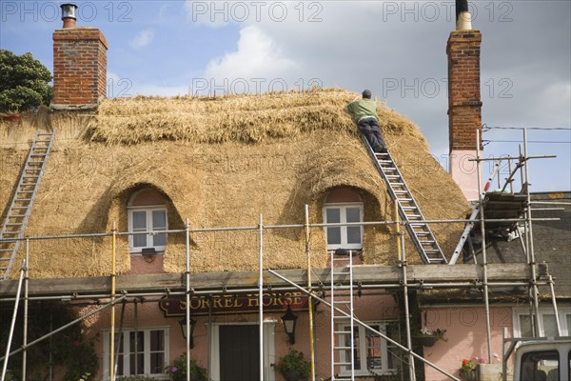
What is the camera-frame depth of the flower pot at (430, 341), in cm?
1657.8
